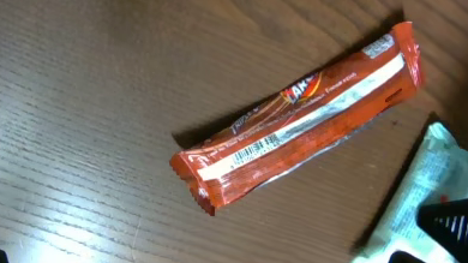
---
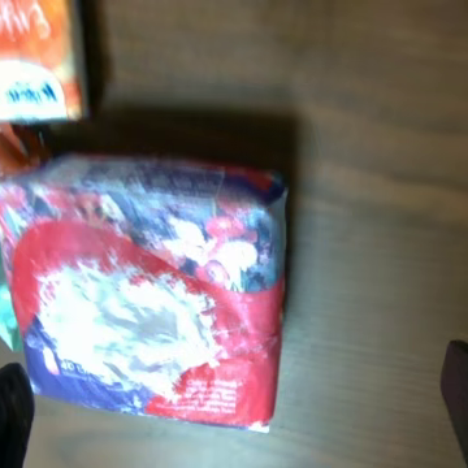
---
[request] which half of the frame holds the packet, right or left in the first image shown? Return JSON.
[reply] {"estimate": "right"}
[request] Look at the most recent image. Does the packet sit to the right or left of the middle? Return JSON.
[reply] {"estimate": "left"}
